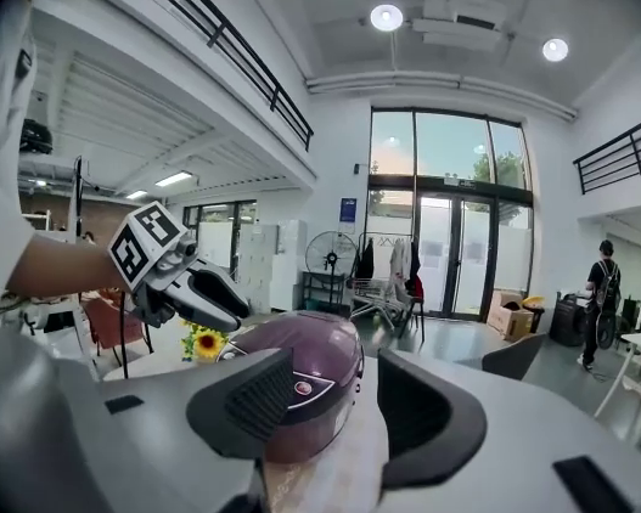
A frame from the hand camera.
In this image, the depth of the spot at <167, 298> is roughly 0.6 feet.
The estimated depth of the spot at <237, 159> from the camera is 9.8 feet.
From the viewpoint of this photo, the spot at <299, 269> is 11.3 feet away.
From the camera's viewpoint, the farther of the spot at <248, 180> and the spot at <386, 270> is the spot at <248, 180>.
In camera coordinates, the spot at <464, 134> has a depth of 9.3 feet.
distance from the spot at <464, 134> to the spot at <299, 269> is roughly 14.7 feet
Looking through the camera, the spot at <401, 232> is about 10.8 feet away.
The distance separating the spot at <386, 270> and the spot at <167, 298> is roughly 11.2 feet.
